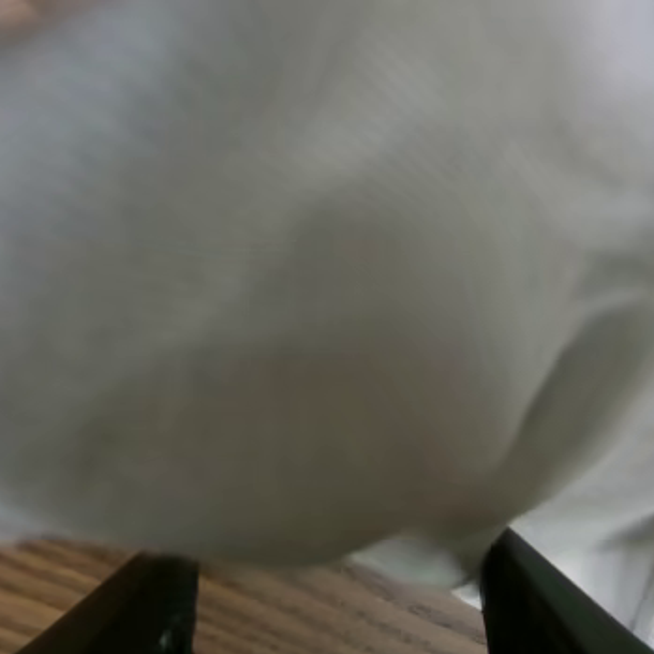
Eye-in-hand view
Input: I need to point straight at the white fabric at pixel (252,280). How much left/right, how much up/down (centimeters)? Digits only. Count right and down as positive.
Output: [-1.0, -4.7]
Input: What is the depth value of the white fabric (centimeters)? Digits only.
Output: 7.0
